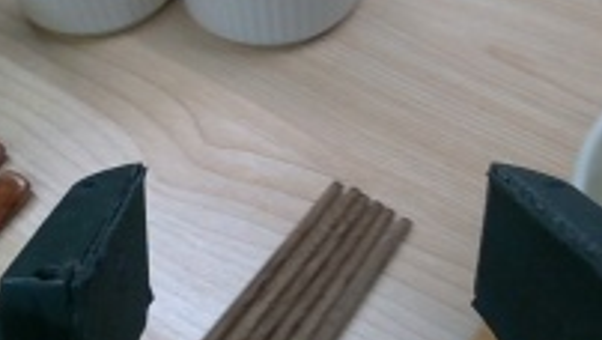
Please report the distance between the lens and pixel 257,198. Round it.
In this image, the depth of pixel 257,198 is roughly 25 centimetres.
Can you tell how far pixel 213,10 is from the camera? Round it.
The camera sees pixel 213,10 at a depth of 28 centimetres.
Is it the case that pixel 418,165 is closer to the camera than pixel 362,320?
Nope
